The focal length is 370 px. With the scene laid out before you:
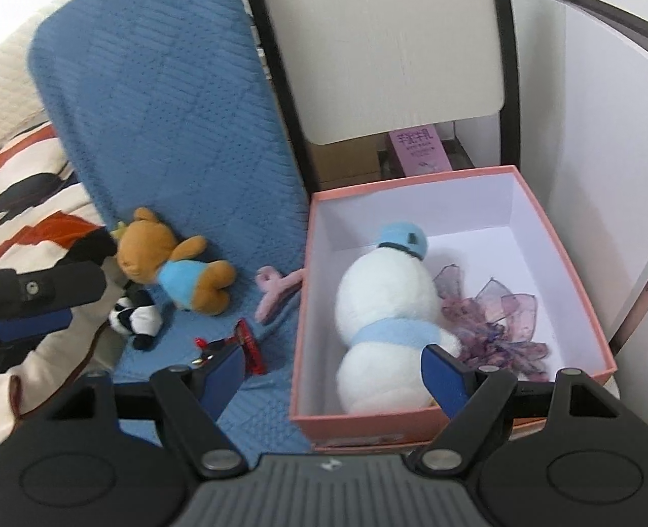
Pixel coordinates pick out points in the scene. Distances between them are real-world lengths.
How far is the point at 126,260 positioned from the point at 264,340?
240 millimetres

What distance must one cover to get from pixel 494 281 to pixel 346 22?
1.238 feet

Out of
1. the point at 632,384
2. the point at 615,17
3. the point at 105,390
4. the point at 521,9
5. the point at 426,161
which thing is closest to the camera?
the point at 105,390

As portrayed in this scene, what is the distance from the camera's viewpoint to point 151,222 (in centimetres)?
52.6

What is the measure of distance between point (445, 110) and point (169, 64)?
0.357 meters

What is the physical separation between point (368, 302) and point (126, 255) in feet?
1.211

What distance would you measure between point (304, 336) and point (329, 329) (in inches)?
3.53

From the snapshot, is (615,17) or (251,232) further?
(251,232)

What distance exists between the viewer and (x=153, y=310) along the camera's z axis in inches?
22.15

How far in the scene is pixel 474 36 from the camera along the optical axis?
1.267 feet

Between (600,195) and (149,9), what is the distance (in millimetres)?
615

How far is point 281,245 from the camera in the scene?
54.3cm

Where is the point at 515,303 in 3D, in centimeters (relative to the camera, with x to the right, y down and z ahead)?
(24.1, 5.1, 43.5)

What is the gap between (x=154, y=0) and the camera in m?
0.325

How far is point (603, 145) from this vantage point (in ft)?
1.228

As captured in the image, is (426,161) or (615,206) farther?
(426,161)

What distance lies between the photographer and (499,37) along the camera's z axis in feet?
1.256

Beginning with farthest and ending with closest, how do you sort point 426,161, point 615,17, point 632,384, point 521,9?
1. point 426,161
2. point 521,9
3. point 632,384
4. point 615,17

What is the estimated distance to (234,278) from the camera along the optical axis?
553 mm

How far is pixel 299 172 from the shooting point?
48.6 cm

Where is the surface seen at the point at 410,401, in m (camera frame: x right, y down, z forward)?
(0.074, 0.118, 0.303)

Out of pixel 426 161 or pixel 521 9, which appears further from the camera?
pixel 426 161

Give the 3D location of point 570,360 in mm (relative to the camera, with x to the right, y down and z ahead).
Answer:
(270, 107, 343)
